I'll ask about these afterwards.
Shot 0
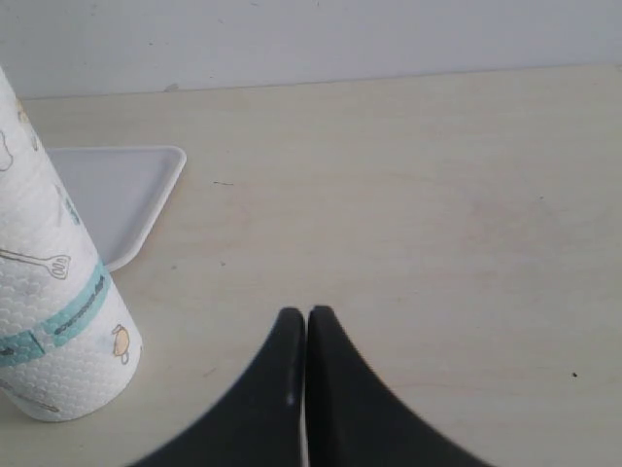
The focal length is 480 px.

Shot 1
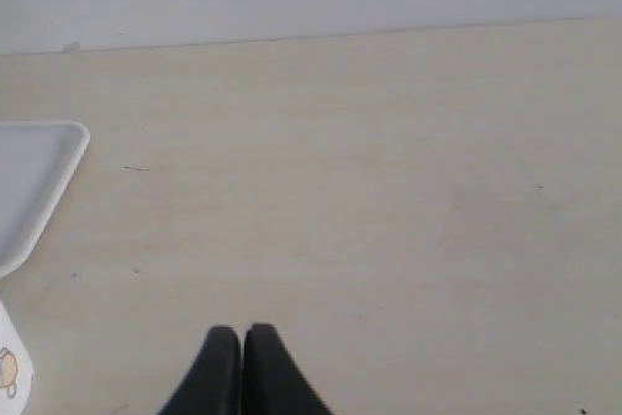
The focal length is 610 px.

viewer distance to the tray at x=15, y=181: 0.463 meters.
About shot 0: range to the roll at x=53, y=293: 0.240 meters.
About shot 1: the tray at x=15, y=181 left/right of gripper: Left.
